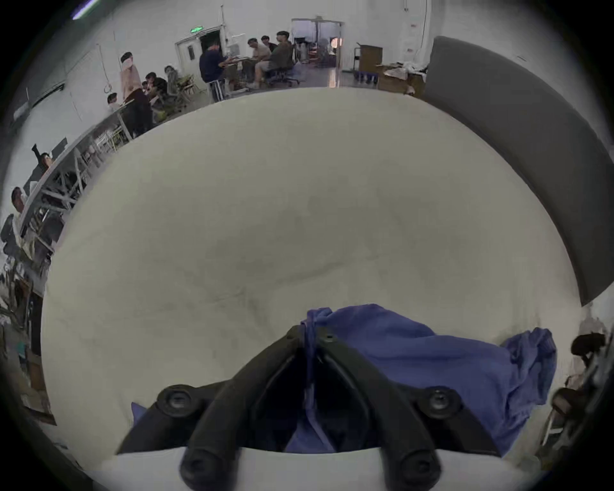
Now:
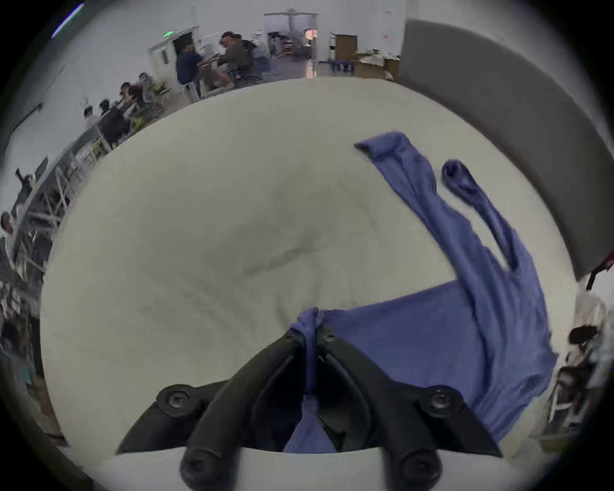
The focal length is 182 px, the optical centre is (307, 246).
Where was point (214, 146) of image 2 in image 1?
[246, 148]
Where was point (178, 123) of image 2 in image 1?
[203, 120]
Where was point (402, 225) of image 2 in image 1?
[432, 244]
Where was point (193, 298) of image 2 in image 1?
[228, 304]
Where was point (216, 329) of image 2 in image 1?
[253, 337]
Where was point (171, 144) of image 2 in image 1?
[197, 140]
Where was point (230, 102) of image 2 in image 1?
[258, 104]
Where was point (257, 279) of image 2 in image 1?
[299, 289]
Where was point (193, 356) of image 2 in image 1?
[225, 364]
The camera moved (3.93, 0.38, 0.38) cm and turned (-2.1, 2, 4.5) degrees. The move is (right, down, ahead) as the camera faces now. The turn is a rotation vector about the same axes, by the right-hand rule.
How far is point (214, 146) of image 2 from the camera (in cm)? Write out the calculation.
Match in image 1: (246, 148)
Lens distortion: too large to triangulate
Depth by eye ≈ 30.9 cm
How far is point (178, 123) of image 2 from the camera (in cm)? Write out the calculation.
Match in image 1: (203, 120)
Lens distortion: too large to triangulate
Depth by eye ≈ 43.8 cm
